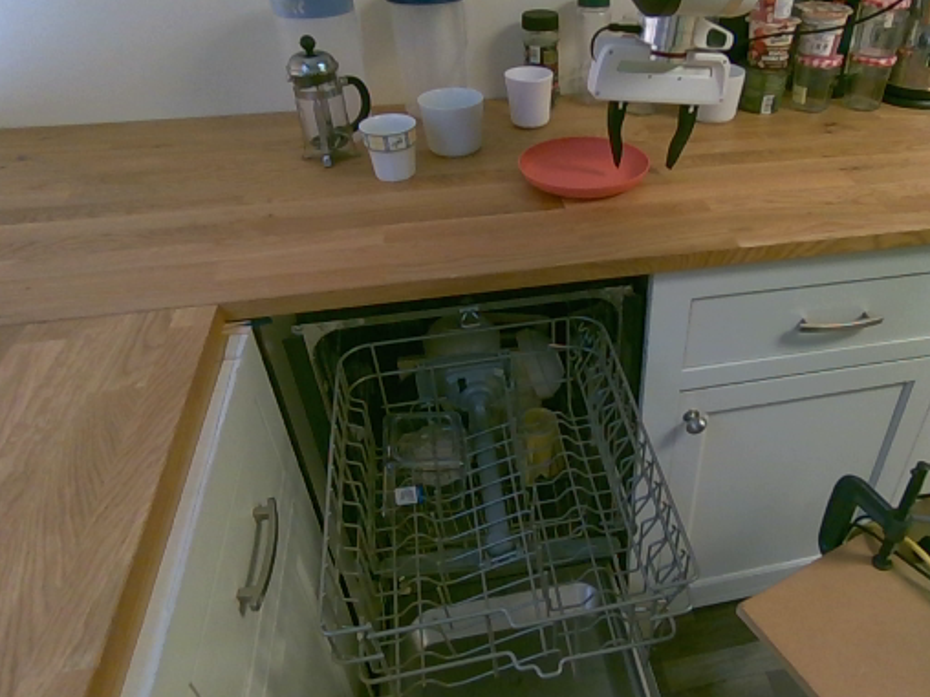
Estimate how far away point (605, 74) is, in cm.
96.7
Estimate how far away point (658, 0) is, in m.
0.803
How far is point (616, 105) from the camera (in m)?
1.003
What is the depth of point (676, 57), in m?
0.964
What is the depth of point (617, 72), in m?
0.970
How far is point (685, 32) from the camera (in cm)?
93.5
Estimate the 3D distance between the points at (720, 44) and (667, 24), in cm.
8.6
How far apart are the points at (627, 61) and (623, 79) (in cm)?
2.4
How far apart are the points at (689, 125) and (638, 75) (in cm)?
11.5
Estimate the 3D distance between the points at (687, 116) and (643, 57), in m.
0.114
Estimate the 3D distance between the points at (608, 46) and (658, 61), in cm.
7.5
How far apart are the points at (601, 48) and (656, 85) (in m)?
0.092
